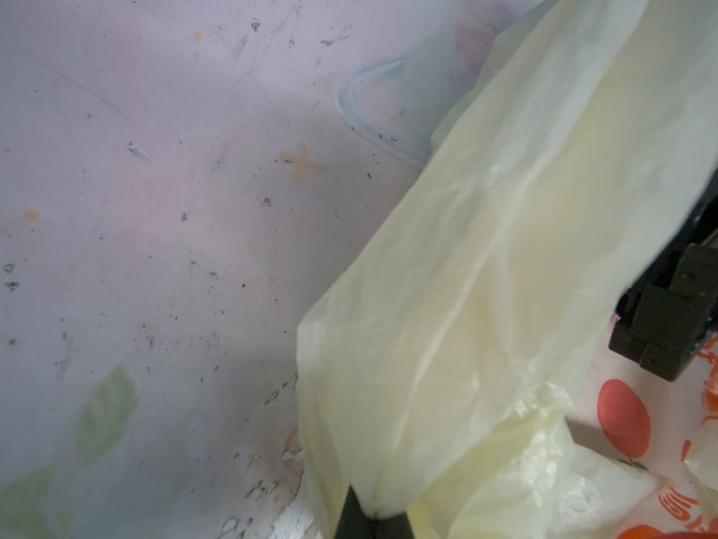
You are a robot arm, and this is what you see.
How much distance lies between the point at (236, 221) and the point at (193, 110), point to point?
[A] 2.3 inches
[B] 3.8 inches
A

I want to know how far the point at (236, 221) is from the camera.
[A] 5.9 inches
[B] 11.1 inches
A

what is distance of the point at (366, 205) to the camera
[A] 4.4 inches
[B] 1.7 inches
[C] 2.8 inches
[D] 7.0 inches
D

